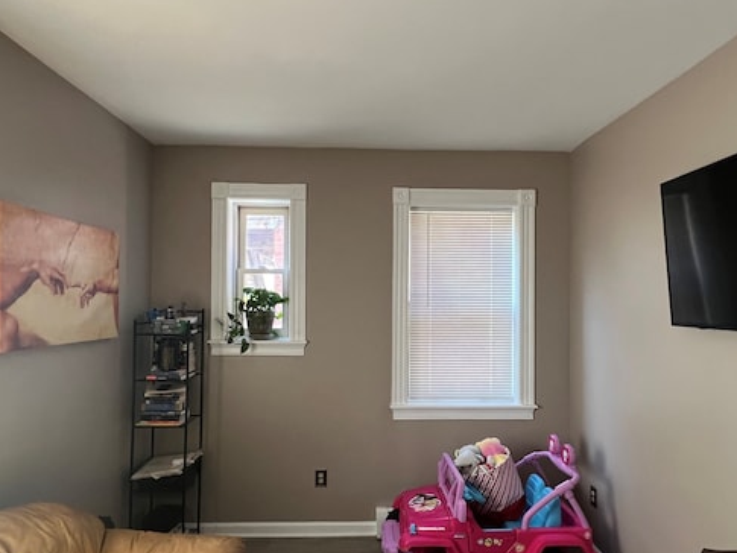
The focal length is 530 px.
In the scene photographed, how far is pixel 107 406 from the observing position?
2.95 meters

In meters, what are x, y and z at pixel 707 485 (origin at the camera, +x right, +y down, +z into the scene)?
(1.41, 0.87, 2.10)

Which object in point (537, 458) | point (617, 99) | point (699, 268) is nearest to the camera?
point (699, 268)

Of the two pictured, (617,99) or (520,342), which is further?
(520,342)

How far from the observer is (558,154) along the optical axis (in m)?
3.62

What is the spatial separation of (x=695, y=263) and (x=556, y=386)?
1.72 metres

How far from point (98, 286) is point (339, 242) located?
147cm

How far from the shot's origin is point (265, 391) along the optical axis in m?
3.51

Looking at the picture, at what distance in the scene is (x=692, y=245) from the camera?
79.9 inches

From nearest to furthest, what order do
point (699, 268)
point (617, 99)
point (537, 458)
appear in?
point (699, 268) → point (617, 99) → point (537, 458)

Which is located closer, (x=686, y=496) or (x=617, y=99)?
(x=686, y=496)

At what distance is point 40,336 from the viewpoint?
7.47ft

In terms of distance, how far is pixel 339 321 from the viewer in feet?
11.7

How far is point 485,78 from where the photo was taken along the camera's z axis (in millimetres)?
2428

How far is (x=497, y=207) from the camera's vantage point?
3.60 metres

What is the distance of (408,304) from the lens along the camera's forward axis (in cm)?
357

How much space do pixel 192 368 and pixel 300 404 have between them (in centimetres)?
73

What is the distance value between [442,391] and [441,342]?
336 mm

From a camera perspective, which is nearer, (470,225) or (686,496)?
(686,496)

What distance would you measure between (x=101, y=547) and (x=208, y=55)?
6.54ft

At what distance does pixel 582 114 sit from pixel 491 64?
34.8 inches

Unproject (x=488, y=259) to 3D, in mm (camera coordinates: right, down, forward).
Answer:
(838, -118, 3637)

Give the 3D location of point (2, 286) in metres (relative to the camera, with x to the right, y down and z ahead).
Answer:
(-1.39, 0.04, 2.06)
